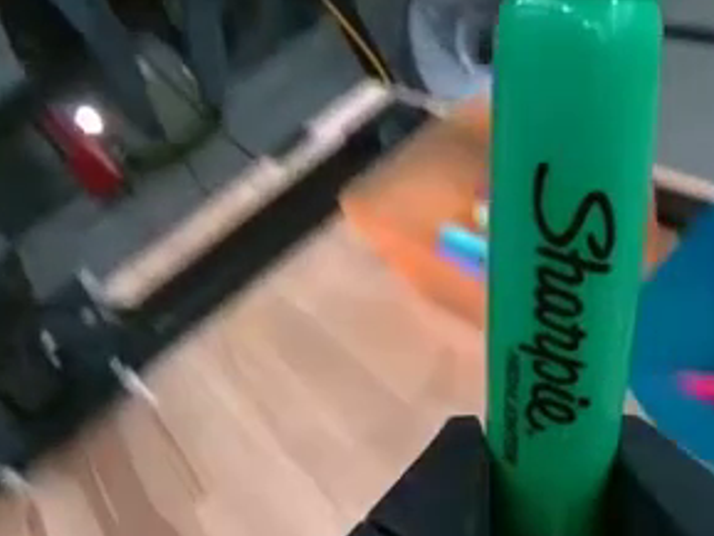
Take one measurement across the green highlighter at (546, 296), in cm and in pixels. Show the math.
Real span ~ 1.6 cm
Edge pixels: (486, 294), (637, 300)
Span in pixels = sqrt((637 - 486)**2 + (300 - 294)**2) = 151 px
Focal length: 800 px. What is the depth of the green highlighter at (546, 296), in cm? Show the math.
Depth = focal length * real span / span in pixels = 800 * 1.6 / 151 = 8.5 cm
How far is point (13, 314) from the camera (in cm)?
56.8
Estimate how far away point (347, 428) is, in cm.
48.3
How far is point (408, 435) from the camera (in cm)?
45.6
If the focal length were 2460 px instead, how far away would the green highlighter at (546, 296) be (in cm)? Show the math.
Depth = focal length * real span / span in pixels = 2460 * 1.6 / 151 = 26.1 cm
